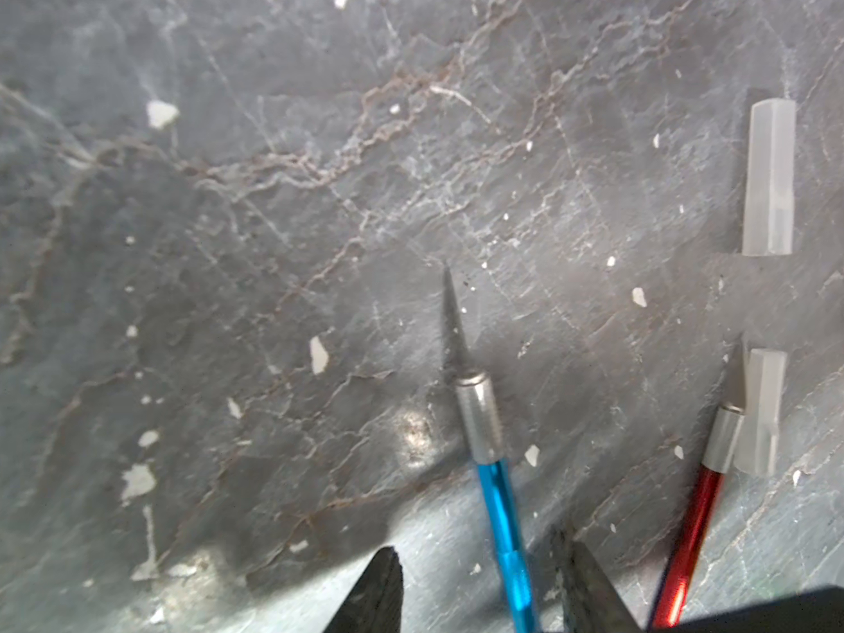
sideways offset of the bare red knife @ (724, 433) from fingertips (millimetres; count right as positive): 81
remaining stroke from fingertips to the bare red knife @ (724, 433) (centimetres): 5.2
